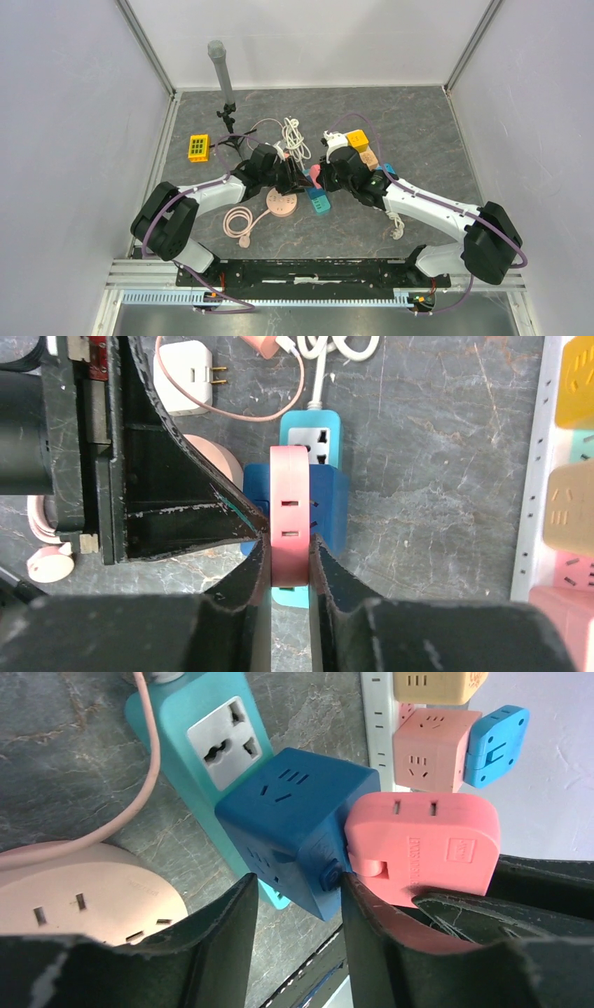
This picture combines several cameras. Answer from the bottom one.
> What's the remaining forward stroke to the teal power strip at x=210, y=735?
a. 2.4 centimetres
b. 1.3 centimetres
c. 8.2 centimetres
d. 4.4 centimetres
d
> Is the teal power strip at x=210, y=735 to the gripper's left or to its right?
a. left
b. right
a
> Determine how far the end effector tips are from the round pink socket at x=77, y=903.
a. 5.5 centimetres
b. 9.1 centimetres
b
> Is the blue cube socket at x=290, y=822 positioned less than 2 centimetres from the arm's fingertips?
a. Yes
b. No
b
